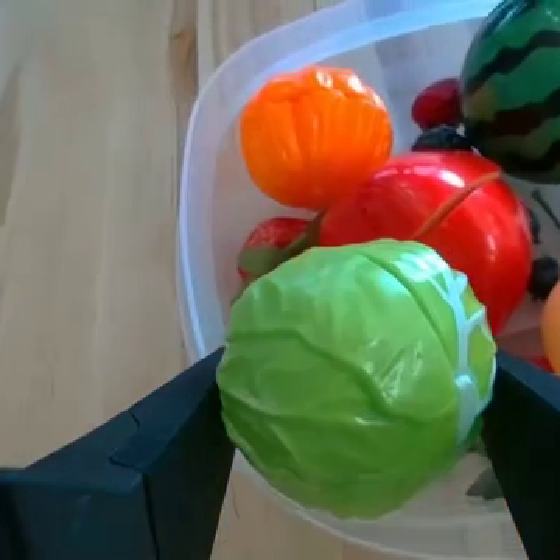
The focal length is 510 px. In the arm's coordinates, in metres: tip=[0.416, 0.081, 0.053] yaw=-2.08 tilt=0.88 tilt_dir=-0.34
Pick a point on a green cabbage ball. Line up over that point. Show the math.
Green cabbage ball: pixel (350, 374)
Spot straight below the gripper: (360, 368)
Error right in the picture ≈ 0.001 m
Error up in the picture ≈ -0.012 m
Picture right, in the arm's axes = (cos(yaw), sin(yaw)) = (cos(-2.08), sin(-2.08)) = (-0.487, -0.873)
Picture up, in the arm's axes = (-sin(yaw), cos(yaw)) = (0.873, -0.487)
Move = error right · picture right + error up · picture up = 0.001 · (-0.487, -0.873) + (-0.012) · (0.873, -0.487) = (-0.011, 0.005) m
New position = tip + move = (0.416, 0.081) + (-0.011, 0.005) = (0.405, 0.086) m
Distance to move = √((-0.011)² + 0.005²) = 0.012 m
Lined up before moving (within 0.02 m)? 0.012 < 0.02, so yes
